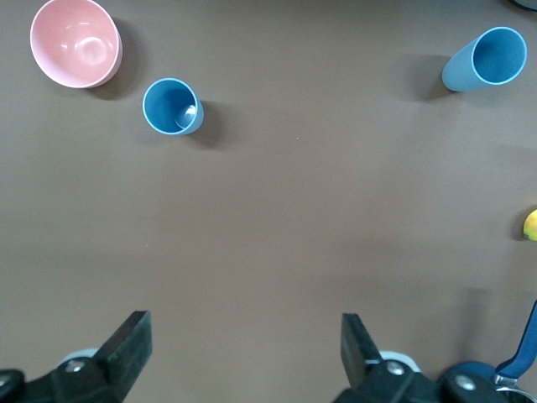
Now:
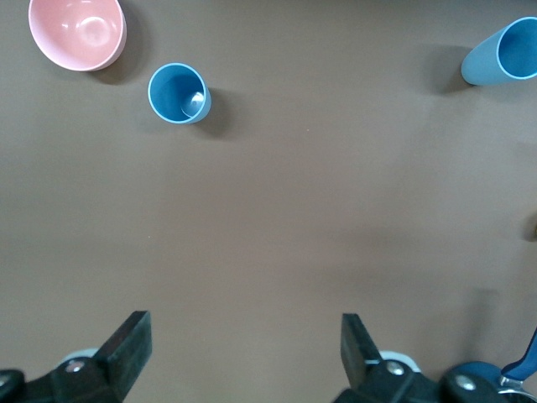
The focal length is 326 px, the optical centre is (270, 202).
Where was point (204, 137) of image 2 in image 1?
[198, 147]
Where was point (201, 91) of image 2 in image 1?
[194, 104]
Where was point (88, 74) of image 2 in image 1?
[86, 90]
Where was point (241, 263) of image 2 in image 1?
[236, 269]
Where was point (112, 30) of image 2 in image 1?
[109, 49]
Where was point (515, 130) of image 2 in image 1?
[497, 133]
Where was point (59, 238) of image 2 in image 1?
[59, 249]
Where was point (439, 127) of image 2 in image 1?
[423, 132]
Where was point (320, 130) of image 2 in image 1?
[309, 138]
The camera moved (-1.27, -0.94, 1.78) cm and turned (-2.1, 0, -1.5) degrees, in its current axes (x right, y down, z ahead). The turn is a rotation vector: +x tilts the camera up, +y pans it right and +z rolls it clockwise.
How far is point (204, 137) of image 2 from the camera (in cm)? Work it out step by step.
Match in image 1: (198, 147)
Lens distortion: small
With the camera's turn undone = (198, 147) rotated by (2.1, 0, 1.5) degrees = (199, 133)
Parallax in x = 199 - 204 = -5 px, too small to triangulate
Depth: about 55.0 cm
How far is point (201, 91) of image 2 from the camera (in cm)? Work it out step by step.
Match in image 1: (194, 104)
Lens distortion: small
With the camera's turn undone = (194, 104) rotated by (2.1, 0, 1.5) degrees = (196, 89)
Parallax in x = 196 - 201 = -5 px, too small to triangulate
Depth: about 53.5 cm
